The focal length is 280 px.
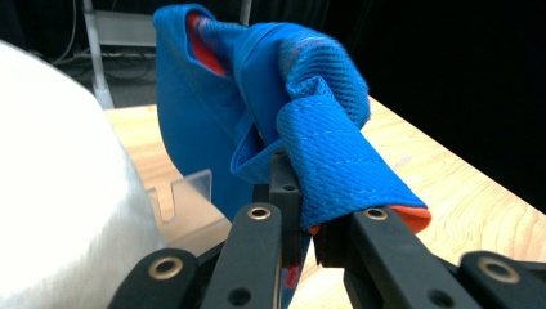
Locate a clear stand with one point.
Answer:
(187, 193)

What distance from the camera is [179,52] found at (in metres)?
0.151

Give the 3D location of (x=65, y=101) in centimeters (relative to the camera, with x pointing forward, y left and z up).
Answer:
(11.6, 8.7, 2.2)

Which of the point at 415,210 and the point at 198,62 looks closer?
the point at 415,210

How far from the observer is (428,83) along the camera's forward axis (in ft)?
3.063

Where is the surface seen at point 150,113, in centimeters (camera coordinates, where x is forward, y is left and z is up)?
(34.3, 15.0, 5.0)

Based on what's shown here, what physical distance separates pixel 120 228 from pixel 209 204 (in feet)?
0.402

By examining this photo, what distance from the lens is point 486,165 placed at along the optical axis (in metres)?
0.784

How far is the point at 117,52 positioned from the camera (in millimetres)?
2041

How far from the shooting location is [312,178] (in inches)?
3.28

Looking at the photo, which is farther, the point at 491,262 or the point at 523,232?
the point at 523,232

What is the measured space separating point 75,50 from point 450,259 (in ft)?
6.977

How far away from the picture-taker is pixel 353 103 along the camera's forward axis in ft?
0.368

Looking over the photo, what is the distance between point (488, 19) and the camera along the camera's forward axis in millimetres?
777

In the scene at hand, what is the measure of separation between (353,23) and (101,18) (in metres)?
1.259

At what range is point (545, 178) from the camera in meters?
0.677

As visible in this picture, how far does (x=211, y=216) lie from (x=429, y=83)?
95.2 centimetres

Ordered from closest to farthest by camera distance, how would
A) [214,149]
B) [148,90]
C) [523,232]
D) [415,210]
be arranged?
[415,210] → [214,149] → [523,232] → [148,90]
